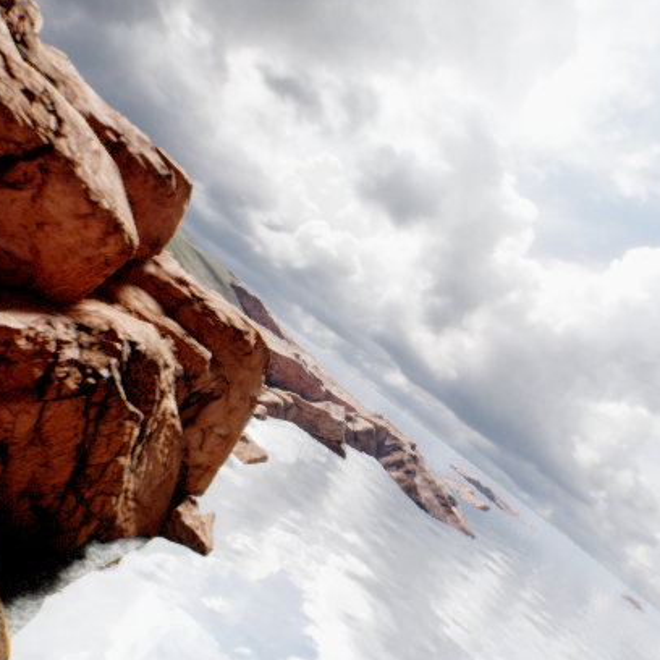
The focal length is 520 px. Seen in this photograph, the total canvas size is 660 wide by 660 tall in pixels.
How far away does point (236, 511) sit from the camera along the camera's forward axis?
6415 cm

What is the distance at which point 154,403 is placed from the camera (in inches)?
1648

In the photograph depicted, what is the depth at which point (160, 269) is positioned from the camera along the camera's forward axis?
5693 cm

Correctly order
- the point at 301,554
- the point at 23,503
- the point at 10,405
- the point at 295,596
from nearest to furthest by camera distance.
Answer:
the point at 10,405 < the point at 23,503 < the point at 295,596 < the point at 301,554

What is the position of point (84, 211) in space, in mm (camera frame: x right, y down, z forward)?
(-16911, -8236, 39152)

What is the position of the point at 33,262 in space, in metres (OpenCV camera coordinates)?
(-19.95, -4.46, 38.29)

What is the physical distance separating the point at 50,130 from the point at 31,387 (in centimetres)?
1723

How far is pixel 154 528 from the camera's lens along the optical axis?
48.9 metres

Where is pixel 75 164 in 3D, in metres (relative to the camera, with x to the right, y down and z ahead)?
(-17.20, -11.28, 38.55)

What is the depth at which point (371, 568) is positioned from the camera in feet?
246

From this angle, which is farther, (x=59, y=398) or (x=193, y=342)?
(x=193, y=342)

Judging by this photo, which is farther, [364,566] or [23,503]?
[364,566]

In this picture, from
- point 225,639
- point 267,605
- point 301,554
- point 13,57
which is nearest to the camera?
point 13,57

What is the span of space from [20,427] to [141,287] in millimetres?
23806

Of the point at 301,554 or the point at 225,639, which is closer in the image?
the point at 225,639

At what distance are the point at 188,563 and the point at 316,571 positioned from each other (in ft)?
66.3

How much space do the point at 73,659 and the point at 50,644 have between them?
5.19 feet

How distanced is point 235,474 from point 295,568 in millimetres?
18998

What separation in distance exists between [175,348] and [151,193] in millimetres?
14953

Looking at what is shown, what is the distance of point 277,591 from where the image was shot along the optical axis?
53.1 metres

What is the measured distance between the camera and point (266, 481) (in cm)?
8048

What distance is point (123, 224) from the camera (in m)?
41.2

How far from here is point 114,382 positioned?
122 ft
